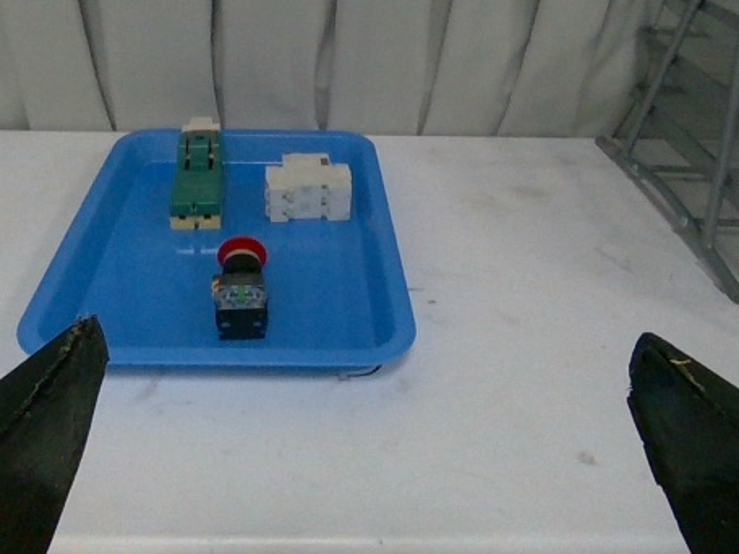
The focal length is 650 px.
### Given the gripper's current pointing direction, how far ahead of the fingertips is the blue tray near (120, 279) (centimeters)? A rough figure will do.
34 cm or so.

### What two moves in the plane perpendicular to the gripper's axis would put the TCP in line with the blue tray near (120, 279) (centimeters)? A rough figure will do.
It's 15 cm to the left and 25 cm down.

